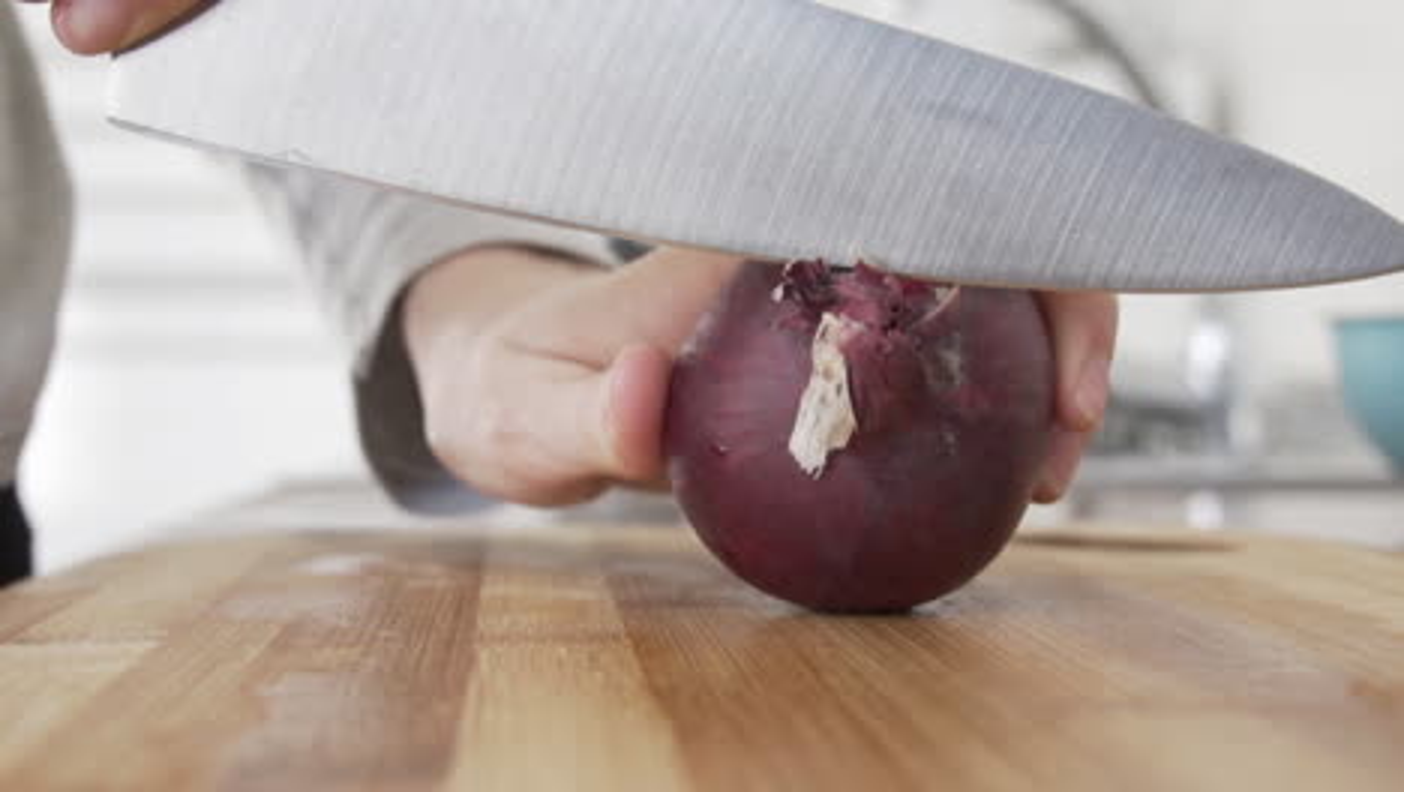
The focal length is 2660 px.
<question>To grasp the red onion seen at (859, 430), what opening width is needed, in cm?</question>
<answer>I'd estimate 8.0 centimeters.</answer>
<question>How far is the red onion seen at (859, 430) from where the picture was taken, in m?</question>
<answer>Maybe 0.546 meters.</answer>
